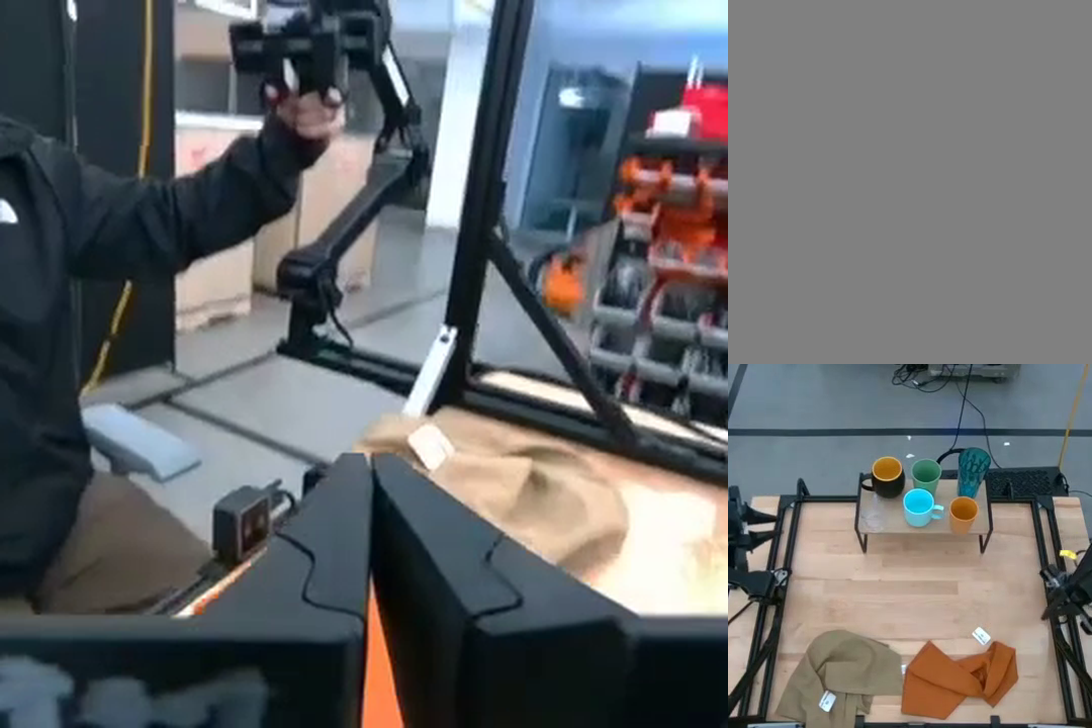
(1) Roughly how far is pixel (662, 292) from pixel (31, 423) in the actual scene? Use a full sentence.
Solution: The 3D distance between pixel (662, 292) and pixel (31, 423) comes to 207.9 centimetres.
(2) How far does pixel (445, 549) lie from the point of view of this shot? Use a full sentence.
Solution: The depth of pixel (445, 549) is 7.2 centimetres.
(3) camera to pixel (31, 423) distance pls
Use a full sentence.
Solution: In camera coordinates, pixel (31, 423) has a depth of 68.6 centimetres.
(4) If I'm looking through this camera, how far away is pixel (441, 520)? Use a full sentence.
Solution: Pixel (441, 520) is at a depth of 7.9 centimetres.
